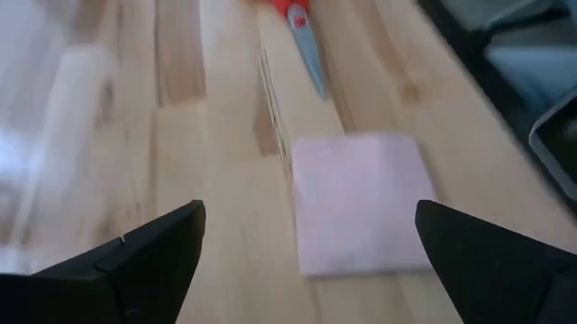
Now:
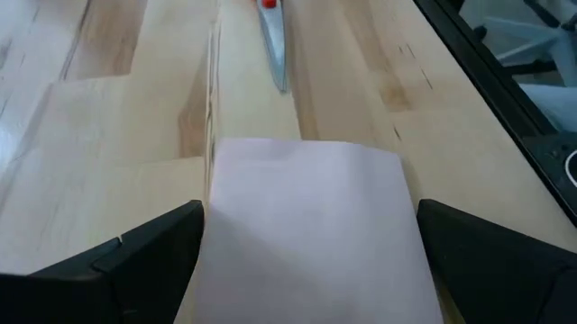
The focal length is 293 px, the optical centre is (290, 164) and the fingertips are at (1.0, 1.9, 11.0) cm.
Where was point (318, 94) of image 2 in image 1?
[351, 97]
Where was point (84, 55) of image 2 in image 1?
[168, 83]
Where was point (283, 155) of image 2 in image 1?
[337, 148]
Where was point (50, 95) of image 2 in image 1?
[156, 120]
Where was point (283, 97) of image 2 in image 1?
[326, 103]
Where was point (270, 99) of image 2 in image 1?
[316, 105]
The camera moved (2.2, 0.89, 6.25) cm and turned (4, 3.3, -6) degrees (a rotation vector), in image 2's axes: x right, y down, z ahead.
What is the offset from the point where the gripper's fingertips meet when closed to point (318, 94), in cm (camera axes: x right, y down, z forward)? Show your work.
In image 1: (351, 97)
Lens distortion: small
Without the rotation = (351, 97) rotated by (-4, -3.3, 6) degrees = (338, 124)
Parallax in y = 124 - 94 = 30 px
Pixels from centre = 124 - 164 = -40 px
Depth = (focal length * move down - pixels from centre * move ahead) / parallax = (293 * 0.89 - (-40) * 6.25) / 30 = (260.77 - (-250)) / 30 = 510.77 / 30 = 17.0 cm
Right of the camera = (x - centre x) * depth / focal length = (318 - 290) * 17.0 / 293 = 1.6 cm
Down from the camera = (y - centre y) * depth / focal length = (94 - 164) * 17.0 / 293 = -4.1 cm
Offset = (right, down, depth) - fingertips = (1.6, -4.1, 17.0) - (1.0, 1.9, 11.0) = (0.6, -6.0, 6.0) cm
Between the fingers? no
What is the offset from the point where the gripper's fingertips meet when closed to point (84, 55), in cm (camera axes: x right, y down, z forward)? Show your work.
In image 1: (168, 83)
Lens distortion: small
Without the rotation = (168, 83) rotated by (-4, -3.3, 6) degrees = (158, 90)
Parallax in x = 158 - 84 = 74 px
Pixels from centre = 158 - 290 = -132 px
Depth = (focal length * move right - pixels from centre * move ahead) / parallax = (293 * 2.2 - (-132) * 6.25) / 74 = (644.6 - (-825)) / 74 = 1469.6 / 74 = 19.9 cm
Right of the camera ≈ -14.2 cm
Down from the camera ≈ -7.5 cm
Offset = (right, down, depth) - fingertips = (-14.2, -7.5, 19.9) - (1.0, 1.9, 11.0) = (-15.2, -9.4, 8.9) cm
Between the fingers? no
